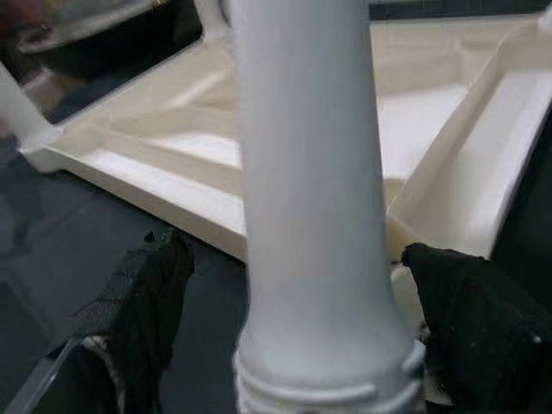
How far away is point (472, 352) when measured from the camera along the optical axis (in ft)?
0.225

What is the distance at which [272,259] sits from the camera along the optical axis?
69mm

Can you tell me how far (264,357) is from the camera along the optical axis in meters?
0.071

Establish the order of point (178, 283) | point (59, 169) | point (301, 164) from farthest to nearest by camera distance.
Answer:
point (59, 169) > point (178, 283) > point (301, 164)

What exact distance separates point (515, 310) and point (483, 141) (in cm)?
20.1

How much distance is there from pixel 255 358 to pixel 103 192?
33.4 centimetres

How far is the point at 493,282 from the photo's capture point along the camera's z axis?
0.070 meters

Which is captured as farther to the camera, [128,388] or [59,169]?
[59,169]

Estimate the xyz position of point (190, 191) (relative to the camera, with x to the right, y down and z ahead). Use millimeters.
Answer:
(-73, -12, 287)

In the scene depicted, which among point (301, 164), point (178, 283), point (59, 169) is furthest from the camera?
point (59, 169)

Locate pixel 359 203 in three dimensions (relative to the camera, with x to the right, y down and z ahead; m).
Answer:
(0.016, -0.001, 0.069)

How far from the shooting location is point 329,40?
0.060 m

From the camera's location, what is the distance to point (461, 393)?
70 mm

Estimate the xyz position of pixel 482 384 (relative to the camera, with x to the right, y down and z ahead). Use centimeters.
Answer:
(3.8, 3.3, 6.5)

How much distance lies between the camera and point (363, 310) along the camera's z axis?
0.225 ft

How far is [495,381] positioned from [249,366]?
46mm

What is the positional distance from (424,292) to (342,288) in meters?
0.035

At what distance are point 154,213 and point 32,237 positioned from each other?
134 millimetres

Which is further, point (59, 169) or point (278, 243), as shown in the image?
point (59, 169)

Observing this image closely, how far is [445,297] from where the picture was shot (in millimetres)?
80

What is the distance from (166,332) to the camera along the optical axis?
0.258ft

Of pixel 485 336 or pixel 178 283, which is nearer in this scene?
pixel 485 336

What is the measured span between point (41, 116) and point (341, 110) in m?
0.479
